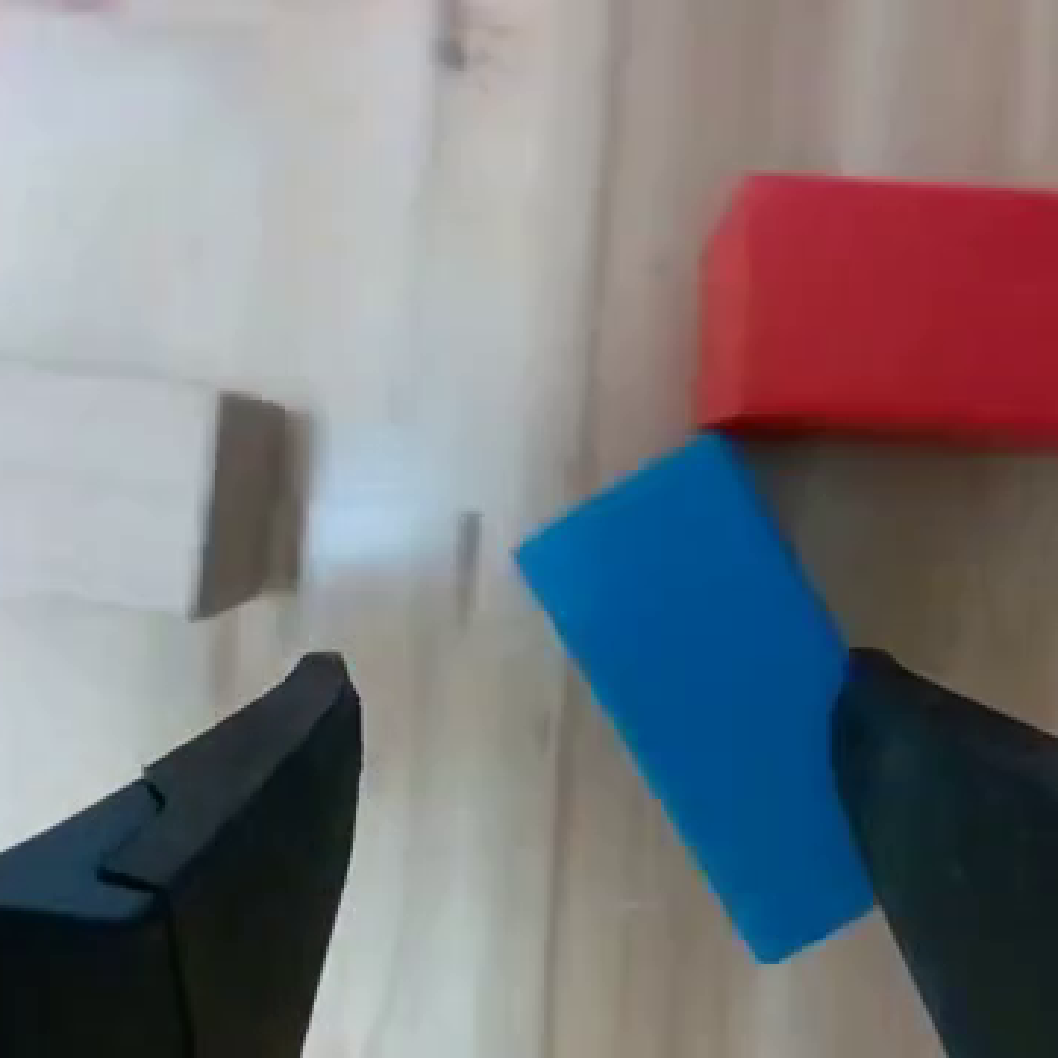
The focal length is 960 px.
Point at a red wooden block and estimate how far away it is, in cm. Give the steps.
Pixel: (971, 312)
Endpoints: (964, 440), (979, 188)
Size in pixels = √((979 - 964)² + (440 - 188)²) = 252 px
Real size ≈ 3.0 cm
Depth = focal length × real size / size in pixels = 960 × 3.0 / 252 = 11.4 cm
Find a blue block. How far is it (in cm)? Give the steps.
Pixel: (662, 574)
Endpoints: (615, 487), (866, 913)
Size in pixels = √((866 - 615)² + (913 - 487)²) = 494 px
Real size ≈ 5.7 cm
Depth = focal length × real size / size in pixels = 960 × 5.7 / 494 = 11.1 cm
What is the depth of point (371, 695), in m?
0.143
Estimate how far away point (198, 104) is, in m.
0.139
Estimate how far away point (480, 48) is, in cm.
13.9
